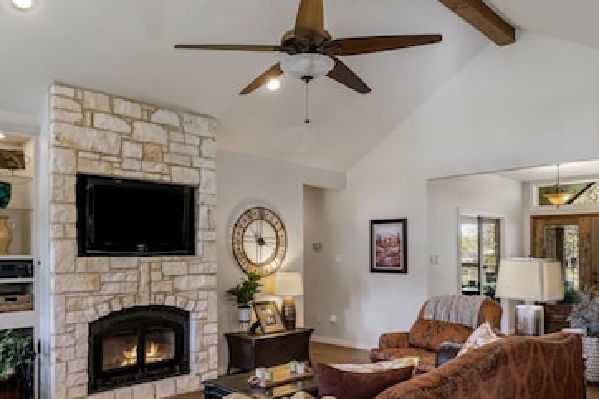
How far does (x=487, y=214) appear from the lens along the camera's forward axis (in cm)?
800

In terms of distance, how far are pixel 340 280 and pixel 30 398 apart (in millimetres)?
4688

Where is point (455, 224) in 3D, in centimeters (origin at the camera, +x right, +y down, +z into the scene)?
(230, 39, 748)

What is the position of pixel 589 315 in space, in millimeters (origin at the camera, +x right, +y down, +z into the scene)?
(3001, 1214, 5179)

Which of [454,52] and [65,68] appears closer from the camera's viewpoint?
[65,68]

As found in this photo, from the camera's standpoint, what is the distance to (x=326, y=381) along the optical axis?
7.33 ft

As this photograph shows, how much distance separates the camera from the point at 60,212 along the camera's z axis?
421 cm

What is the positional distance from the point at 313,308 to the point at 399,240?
1951 millimetres

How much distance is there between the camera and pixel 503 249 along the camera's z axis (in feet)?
27.4

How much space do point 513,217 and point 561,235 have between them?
2.76 feet

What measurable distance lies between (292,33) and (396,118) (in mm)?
4187

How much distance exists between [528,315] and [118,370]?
167 inches

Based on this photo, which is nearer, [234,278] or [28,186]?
[28,186]

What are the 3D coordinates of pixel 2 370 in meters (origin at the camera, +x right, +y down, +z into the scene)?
(-2.48, 1.42, 3.95)

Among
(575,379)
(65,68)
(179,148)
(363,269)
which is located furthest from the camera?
(363,269)

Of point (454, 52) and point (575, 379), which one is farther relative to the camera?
point (454, 52)

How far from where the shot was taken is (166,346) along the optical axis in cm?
492

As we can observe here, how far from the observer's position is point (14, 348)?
416cm

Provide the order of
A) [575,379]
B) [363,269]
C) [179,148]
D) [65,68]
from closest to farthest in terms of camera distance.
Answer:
[575,379] < [65,68] < [179,148] < [363,269]

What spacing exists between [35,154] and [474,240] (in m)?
6.22

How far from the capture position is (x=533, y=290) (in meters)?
4.47

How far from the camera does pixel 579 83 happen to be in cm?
557

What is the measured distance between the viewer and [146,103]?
492 centimetres
